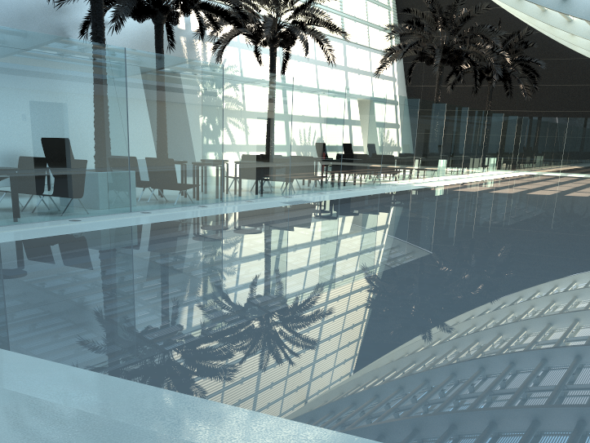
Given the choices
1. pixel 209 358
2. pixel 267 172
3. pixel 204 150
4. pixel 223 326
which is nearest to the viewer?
pixel 209 358

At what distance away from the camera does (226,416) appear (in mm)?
3541

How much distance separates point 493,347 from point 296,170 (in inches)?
516

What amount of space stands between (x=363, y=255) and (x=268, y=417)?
18.6ft

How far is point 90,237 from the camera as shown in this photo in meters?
9.86

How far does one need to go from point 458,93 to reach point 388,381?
3860 centimetres

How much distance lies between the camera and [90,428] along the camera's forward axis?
3.23 metres

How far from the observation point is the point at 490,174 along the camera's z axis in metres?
34.2

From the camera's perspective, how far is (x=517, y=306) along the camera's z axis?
648cm

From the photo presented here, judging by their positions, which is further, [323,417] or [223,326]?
[223,326]

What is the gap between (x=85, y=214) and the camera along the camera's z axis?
1180 centimetres

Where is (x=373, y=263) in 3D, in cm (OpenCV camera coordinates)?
(93, 49, 857)

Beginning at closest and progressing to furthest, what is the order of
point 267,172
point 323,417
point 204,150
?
point 323,417 < point 204,150 < point 267,172

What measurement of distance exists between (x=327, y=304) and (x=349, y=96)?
14.5 m

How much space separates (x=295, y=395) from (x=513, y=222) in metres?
10.7

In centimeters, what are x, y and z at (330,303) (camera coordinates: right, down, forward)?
(31, 72, 633)

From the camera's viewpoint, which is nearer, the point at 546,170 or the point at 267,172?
the point at 267,172

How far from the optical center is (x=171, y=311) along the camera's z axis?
229 inches

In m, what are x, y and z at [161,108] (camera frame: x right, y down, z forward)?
(-2.38, -1.97, 13.38)

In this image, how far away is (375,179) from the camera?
22.3 m

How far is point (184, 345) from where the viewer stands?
4.84 metres

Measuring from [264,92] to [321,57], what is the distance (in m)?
17.9

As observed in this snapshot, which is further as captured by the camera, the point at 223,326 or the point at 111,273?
the point at 111,273
